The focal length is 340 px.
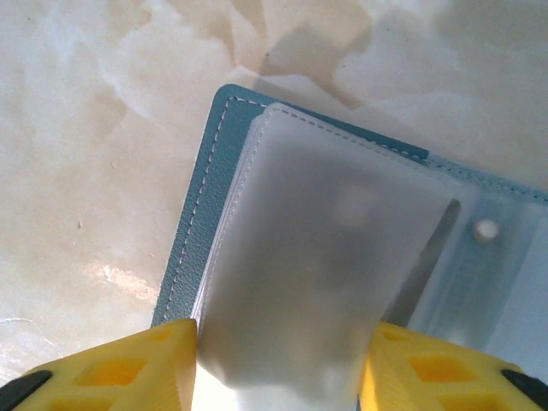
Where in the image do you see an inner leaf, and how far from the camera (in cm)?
[317, 282], 8.1 cm

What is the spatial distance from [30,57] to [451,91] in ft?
0.389

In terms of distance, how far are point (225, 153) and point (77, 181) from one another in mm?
46

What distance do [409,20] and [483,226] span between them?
0.190 feet

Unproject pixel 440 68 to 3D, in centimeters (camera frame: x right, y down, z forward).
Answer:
(4.5, -3.8, 9.0)

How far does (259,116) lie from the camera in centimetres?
9.0

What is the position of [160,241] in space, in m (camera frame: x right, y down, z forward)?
(-0.034, 0.010, 0.100)

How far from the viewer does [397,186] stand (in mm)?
78

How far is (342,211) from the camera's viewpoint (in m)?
0.079

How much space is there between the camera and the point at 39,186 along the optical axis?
10.0cm

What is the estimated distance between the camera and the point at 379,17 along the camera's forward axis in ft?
0.293

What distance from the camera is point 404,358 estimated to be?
0.069 metres

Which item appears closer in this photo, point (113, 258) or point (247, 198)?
point (247, 198)

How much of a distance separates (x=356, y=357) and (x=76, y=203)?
0.090 m

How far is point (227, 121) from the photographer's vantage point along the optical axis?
93 mm

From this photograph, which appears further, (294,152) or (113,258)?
(113,258)

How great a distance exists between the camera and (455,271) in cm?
9.2
